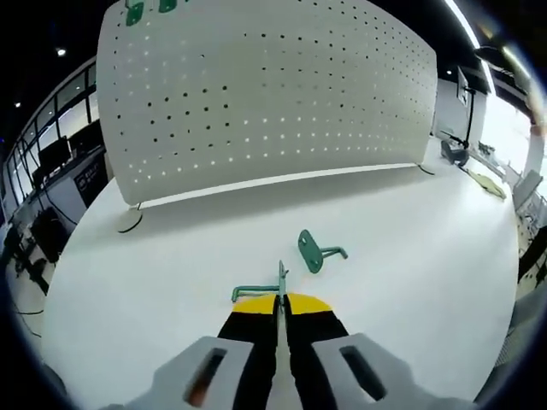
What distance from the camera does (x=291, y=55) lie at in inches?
7.08

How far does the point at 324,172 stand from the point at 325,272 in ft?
0.691

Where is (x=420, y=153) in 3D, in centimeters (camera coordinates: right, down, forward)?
(40.9, -16.0, 38.1)

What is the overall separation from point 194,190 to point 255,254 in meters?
0.151

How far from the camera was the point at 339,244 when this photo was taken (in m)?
0.181

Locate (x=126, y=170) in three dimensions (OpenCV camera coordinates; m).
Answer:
(-0.224, -0.057, 0.193)

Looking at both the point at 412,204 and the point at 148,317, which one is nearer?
the point at 148,317

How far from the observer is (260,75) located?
0.188 metres

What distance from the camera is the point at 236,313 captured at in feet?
0.248

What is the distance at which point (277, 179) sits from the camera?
0.956 ft

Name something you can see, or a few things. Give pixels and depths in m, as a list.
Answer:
- white table (171, 256): 0.165 m
- green hook (267, 289): 0.139 m
- white perforated mounting plate (256, 94): 0.203 m

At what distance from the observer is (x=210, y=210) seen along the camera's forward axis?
0.757 ft

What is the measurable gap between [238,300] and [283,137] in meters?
0.221

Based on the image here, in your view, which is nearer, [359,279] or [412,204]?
[359,279]

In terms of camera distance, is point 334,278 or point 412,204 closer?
point 334,278

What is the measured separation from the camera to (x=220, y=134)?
221mm

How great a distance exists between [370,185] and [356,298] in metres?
0.218

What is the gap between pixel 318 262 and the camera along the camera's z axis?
0.147 metres
